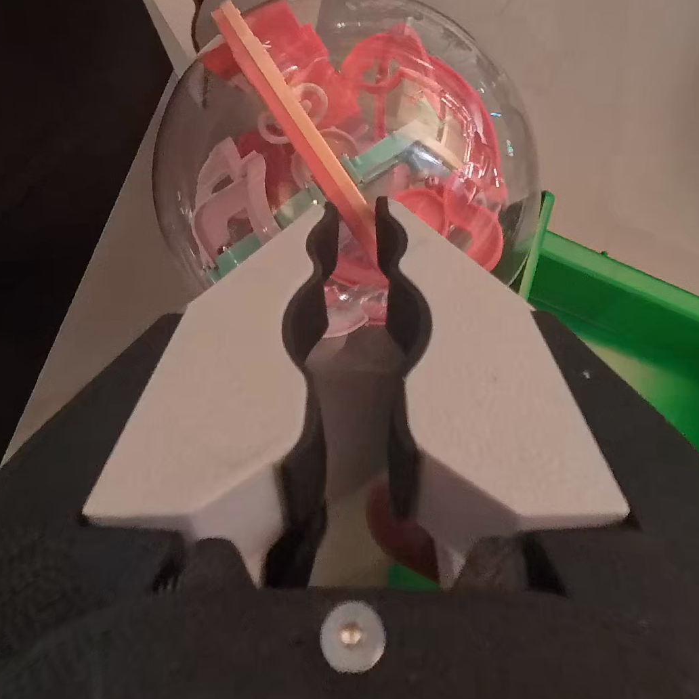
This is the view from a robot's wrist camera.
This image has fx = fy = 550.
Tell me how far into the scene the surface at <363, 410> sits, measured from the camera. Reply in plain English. Estimated at 0.300 m.
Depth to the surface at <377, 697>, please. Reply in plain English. Somewhere near 0.051 m.
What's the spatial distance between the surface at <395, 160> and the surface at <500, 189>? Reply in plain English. Approximately 0.042 m.
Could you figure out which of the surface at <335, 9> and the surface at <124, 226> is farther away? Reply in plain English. The surface at <124, 226> sits farther back.
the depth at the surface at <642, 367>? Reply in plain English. About 0.340 m from the camera.
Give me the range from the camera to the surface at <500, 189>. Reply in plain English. About 0.173 m from the camera.
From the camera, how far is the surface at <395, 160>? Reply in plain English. Depth: 0.152 m.
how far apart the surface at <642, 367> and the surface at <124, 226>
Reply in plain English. About 0.314 m, straight-line.
